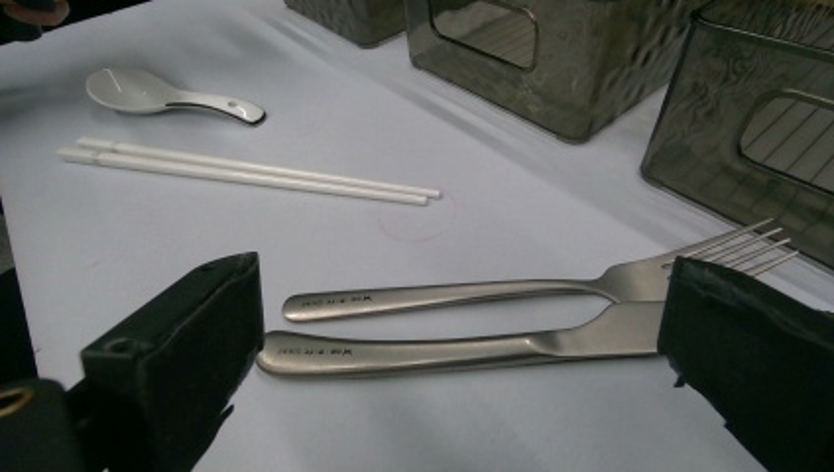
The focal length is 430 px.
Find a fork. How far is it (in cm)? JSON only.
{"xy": [632, 280], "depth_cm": 17.2}
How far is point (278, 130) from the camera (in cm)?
27.2
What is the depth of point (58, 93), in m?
0.339
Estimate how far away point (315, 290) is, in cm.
18.7
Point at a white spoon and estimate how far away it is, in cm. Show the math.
Position in the image: (126, 89)
Endpoints: (86, 87), (245, 100)
Span in pixels = sqrt((245 - 86)^2 + (100 - 87)^2) = 160 px
True span ≈ 11.3 cm
Depth = focal length * true span / span in pixels = 430 * 11.3 / 160 = 30.4 cm
